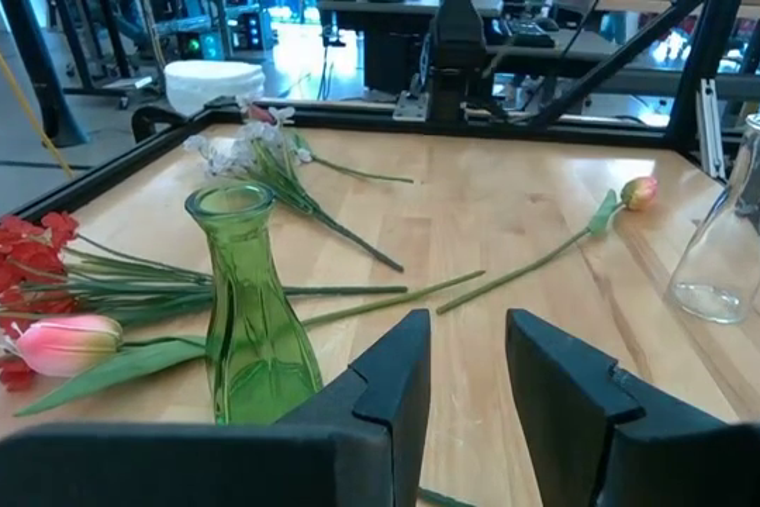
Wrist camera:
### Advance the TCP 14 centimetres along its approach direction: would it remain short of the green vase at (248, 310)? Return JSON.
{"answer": false}

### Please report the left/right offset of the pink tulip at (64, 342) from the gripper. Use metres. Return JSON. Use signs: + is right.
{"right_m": -0.21}

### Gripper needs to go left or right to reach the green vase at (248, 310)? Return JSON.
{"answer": "left"}

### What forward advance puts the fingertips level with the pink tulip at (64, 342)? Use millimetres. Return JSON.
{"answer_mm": 118}

